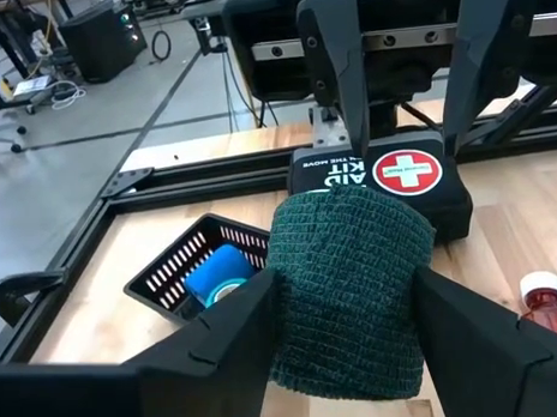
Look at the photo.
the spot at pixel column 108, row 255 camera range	48 cm.
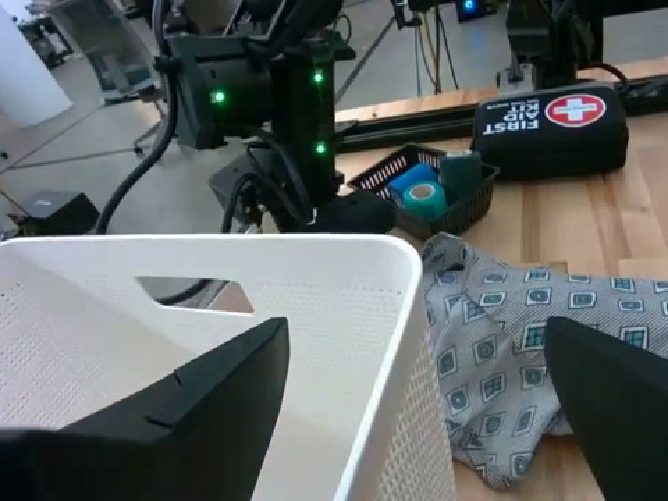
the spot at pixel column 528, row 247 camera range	45 cm.
